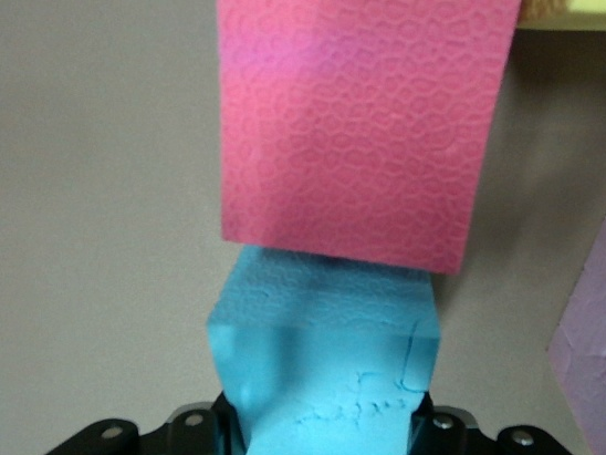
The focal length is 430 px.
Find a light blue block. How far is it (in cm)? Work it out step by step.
Position in the image: (323, 378)
Edges: (212, 352), (429, 384)
Size in the image = √((429 − 212)² + (384 − 352)²) = 219 px
Real size ≈ 5.9 cm
Depth = focal length × real size ÷ size in the image = 430 × 5.9 ÷ 219 = 11.6 cm
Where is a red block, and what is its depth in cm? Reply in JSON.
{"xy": [359, 120], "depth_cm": 8.9}
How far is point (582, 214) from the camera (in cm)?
15.3
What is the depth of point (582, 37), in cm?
13.1
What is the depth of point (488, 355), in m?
0.181
